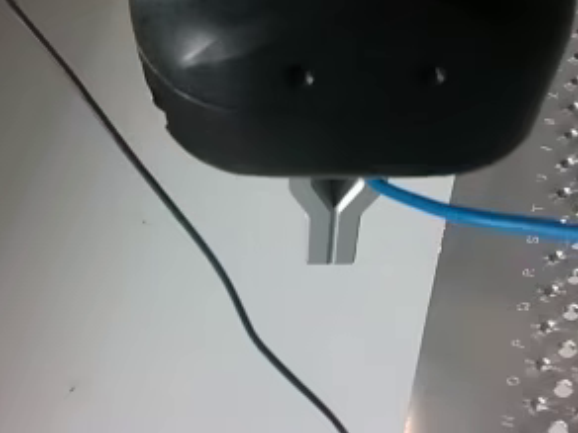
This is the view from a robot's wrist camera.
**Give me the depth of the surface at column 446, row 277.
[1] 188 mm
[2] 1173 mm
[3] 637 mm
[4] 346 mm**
4

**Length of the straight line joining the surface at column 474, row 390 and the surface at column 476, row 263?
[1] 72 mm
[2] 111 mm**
1

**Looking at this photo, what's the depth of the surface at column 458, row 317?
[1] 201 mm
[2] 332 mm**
2

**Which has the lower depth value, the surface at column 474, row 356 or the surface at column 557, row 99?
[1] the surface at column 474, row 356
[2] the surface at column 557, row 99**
1

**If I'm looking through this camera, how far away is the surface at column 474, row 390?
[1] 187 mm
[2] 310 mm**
2

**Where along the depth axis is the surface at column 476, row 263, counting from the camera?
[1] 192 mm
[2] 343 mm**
2

